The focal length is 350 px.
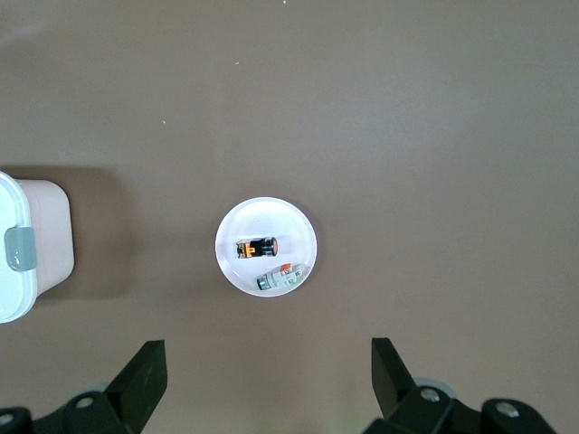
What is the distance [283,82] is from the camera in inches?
24.08

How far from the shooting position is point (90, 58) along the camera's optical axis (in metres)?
0.62

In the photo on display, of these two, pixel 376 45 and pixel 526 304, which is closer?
pixel 376 45

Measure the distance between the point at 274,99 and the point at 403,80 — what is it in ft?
0.74

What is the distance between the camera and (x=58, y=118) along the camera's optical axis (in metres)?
0.64

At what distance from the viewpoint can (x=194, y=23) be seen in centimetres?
60.6

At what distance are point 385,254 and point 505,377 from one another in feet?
1.10

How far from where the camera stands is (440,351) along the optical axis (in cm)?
66.4

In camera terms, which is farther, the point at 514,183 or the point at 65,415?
the point at 514,183

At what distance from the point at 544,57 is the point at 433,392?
2.277 feet

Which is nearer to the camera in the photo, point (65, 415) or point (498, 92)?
point (65, 415)

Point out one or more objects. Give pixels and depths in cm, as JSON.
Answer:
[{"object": "orange switch", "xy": [257, 249], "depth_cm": 61.5}, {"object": "pink plate", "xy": [271, 216], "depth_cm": 64.0}, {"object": "white box", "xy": [41, 217], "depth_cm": 56.2}]

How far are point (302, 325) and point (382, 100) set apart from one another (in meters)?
0.44

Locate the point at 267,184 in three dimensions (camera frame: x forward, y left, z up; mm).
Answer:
(638, 44, 61)

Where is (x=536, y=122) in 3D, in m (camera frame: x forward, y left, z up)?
(0.598, -0.422, 0.166)

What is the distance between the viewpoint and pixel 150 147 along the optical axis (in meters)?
0.64

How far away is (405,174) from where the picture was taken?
2.042ft

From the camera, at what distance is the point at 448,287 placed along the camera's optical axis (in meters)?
0.65
